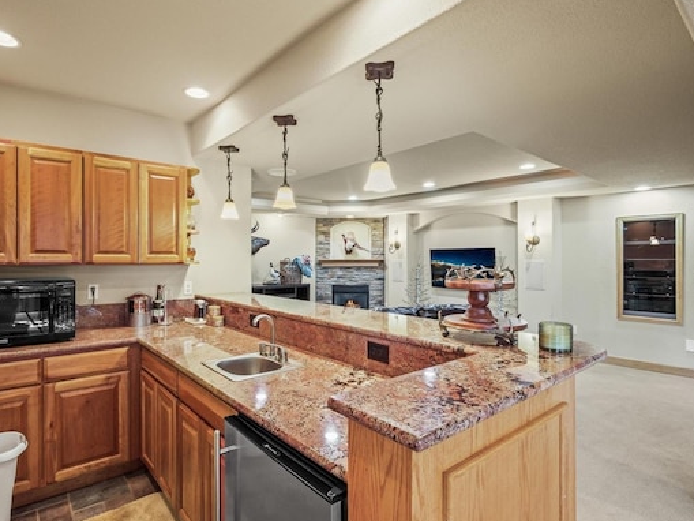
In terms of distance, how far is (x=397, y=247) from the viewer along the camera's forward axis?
8.39 m

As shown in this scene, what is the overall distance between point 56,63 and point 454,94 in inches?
93.3

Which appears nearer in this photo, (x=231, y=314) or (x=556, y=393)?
(x=556, y=393)

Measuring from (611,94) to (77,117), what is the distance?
11.6ft

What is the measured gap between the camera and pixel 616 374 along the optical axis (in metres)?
5.31

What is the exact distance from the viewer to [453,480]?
91 centimetres

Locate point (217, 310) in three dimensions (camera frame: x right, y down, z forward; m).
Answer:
(-1.04, 0.39, 3.11)

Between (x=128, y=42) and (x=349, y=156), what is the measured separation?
6.41 feet

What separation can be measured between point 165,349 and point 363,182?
4.27 metres

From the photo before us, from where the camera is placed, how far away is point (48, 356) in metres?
2.25

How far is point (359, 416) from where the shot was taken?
889mm

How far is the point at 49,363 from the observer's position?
7.37 ft

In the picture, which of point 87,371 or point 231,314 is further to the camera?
point 231,314

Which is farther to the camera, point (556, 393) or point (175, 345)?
point (175, 345)

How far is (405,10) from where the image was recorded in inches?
61.9

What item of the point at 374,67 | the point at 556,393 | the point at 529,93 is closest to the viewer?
the point at 556,393

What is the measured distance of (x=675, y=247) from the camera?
5361mm

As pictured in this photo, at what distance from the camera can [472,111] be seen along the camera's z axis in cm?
256

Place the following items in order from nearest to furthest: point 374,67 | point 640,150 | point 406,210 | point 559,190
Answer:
point 374,67, point 640,150, point 559,190, point 406,210

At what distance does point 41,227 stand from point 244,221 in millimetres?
1667

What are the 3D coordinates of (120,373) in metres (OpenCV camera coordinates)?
(-1.47, 0.73, 2.49)

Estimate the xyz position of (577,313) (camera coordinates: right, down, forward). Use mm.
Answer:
(3414, 778, 6189)

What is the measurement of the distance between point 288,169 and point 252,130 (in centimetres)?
138
